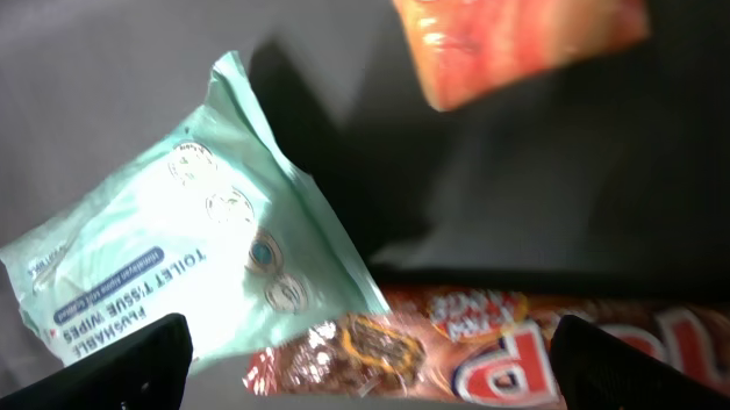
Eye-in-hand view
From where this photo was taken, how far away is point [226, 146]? Around 4.3 in.
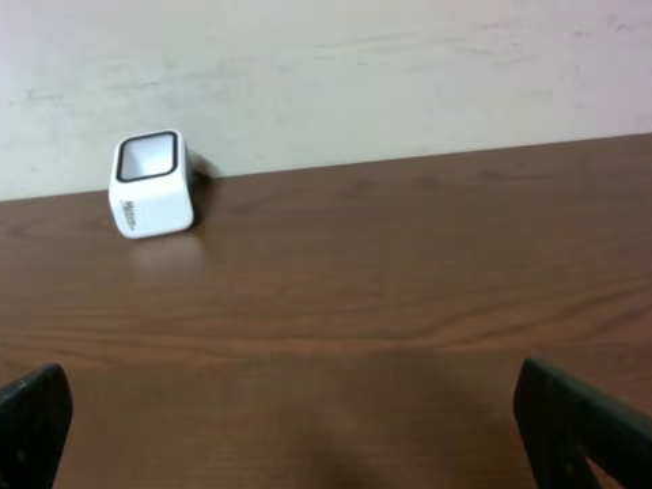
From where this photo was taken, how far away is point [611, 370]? Around 11.2 in.
